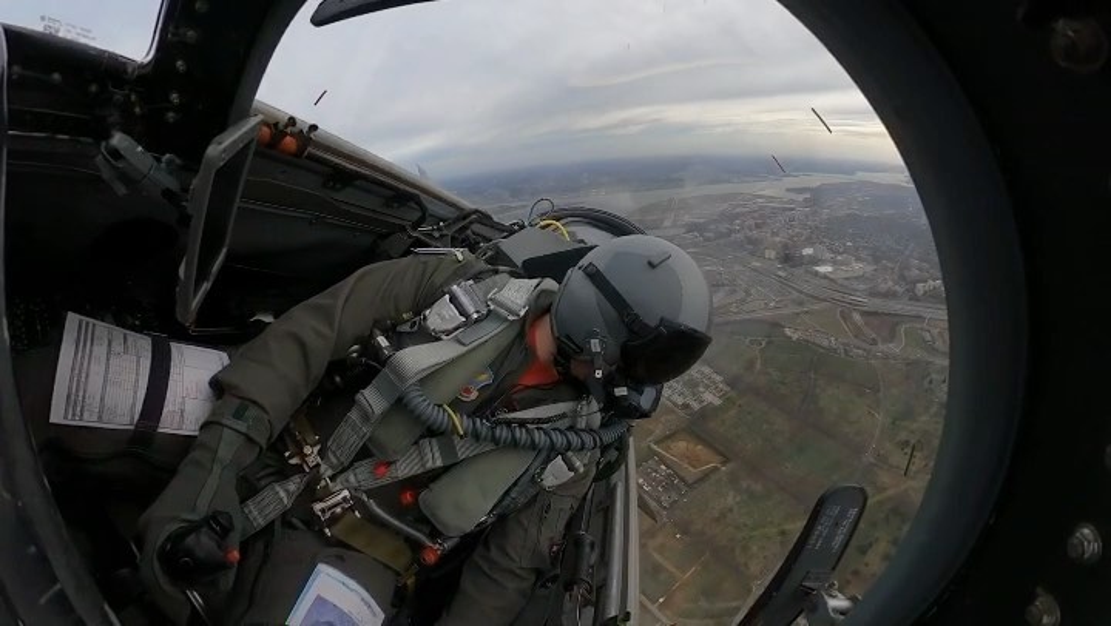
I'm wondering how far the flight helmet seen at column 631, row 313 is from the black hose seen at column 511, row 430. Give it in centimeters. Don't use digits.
Twenty-six centimetres.
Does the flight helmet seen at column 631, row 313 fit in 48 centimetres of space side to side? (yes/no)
Yes.
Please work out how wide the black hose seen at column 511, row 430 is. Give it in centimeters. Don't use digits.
Three centimetres.
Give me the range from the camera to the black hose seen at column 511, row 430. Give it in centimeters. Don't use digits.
One hundred forty-two centimetres.
